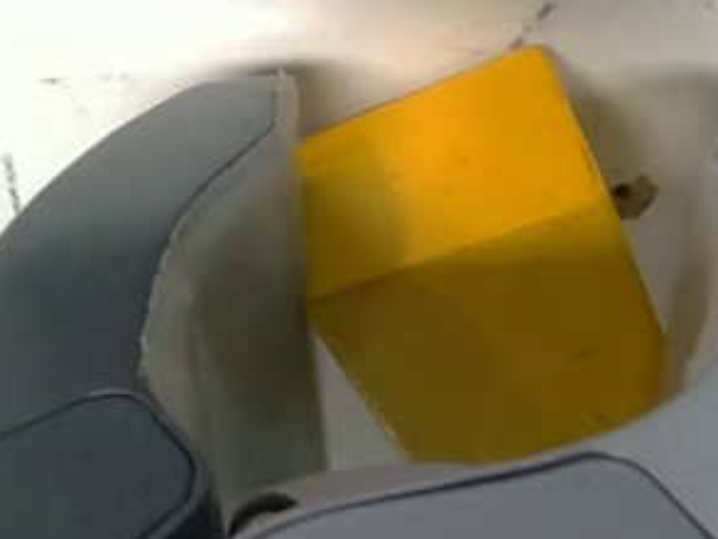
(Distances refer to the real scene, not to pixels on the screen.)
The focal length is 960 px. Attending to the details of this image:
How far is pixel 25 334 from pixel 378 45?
82mm

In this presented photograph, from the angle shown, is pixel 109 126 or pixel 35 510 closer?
pixel 35 510

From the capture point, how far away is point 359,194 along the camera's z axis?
129 millimetres

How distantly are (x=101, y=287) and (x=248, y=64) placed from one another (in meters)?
0.071

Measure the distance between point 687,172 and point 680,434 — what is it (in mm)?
101

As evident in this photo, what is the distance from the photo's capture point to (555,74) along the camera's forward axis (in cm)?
13.3

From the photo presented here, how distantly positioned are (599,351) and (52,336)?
0.247 ft

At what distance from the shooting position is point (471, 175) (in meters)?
0.126

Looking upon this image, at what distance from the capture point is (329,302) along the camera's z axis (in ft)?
0.412

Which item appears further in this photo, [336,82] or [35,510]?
[336,82]

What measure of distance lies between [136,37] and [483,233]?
0.063m

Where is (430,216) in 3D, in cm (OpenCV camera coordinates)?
(0.9, -0.7, 12.5)

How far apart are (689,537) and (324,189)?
0.079 metres

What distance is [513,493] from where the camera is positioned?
63 mm

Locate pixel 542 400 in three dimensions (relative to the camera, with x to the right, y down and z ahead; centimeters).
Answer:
(2.5, 1.7, 13.3)

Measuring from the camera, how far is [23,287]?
8.6 centimetres

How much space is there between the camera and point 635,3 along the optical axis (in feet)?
0.463

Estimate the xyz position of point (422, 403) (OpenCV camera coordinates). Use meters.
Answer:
(0.008, 0.018, 0.134)

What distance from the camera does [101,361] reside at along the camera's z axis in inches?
3.09

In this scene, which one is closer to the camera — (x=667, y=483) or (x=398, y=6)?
(x=667, y=483)

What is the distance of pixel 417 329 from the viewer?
12.8cm
